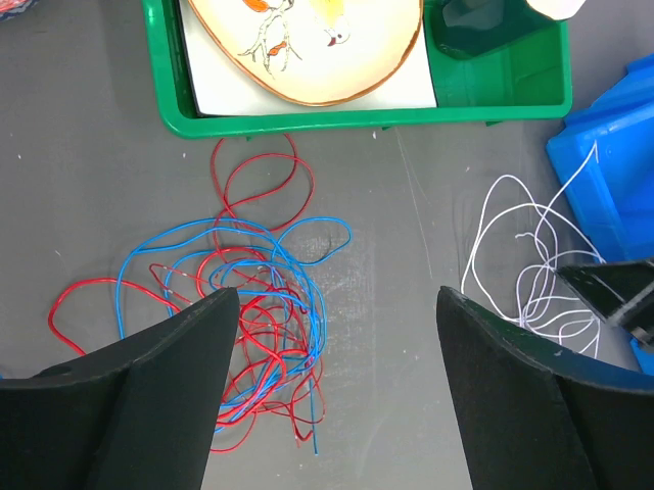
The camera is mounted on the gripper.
Okay, the green tray near (x=358, y=114) versus the spot at (x=403, y=252): which one's closer to the camera? That's the green tray near (x=358, y=114).
depth check: the spot at (x=169, y=350) vs the spot at (x=416, y=271), which is farther Farther: the spot at (x=416, y=271)
How far back from the lens is the spot at (x=550, y=199)? The camera is 46.2 cm from the spot at (x=550, y=199).
